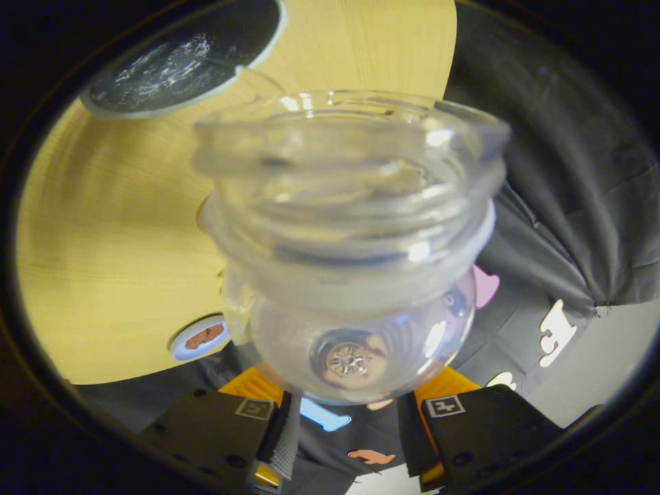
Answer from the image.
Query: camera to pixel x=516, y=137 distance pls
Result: Approximately 50 cm.
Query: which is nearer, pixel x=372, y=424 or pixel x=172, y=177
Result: Pixel x=172, y=177.
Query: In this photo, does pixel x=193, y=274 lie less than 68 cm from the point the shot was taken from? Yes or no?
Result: Yes.
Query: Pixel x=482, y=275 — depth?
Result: Approximately 72 cm.
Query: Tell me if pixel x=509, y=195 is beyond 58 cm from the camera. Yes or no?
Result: Yes.
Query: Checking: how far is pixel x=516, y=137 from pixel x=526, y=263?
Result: Approximately 60 cm.
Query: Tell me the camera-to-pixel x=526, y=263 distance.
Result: Approximately 69 cm.
